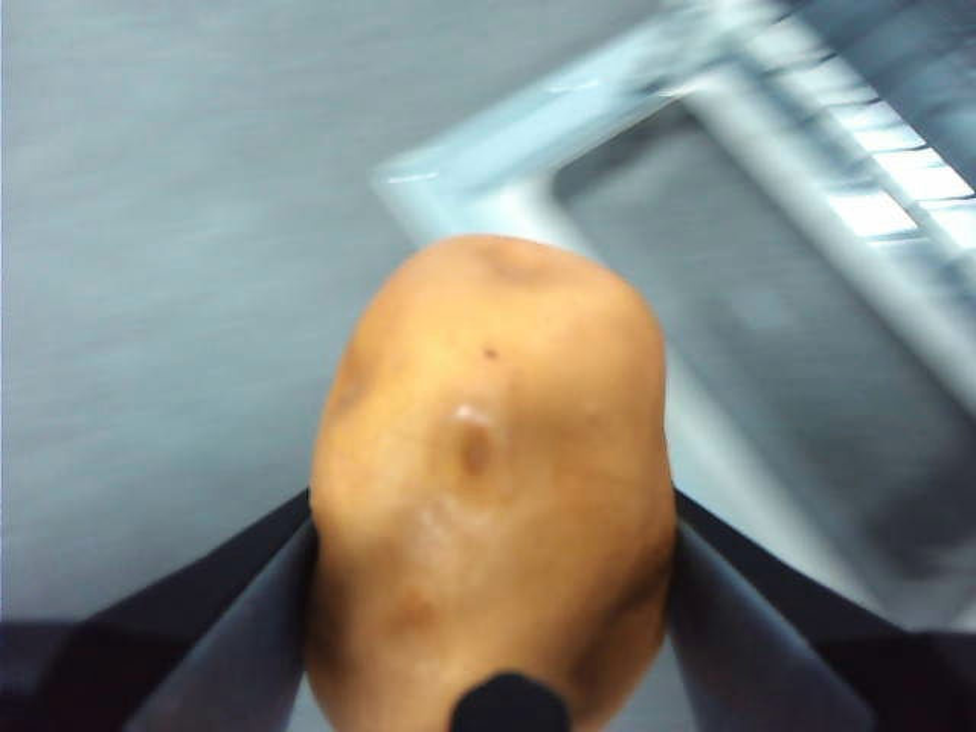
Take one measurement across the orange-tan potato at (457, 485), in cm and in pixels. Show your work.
True size ≈ 5.5 cm
Edge pixels: (311, 481), (673, 491)
Size in pixels = √((673 - 311)² + (491 - 481)²) = 362 px
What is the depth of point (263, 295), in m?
0.30
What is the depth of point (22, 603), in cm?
25.2
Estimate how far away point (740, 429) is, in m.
0.29
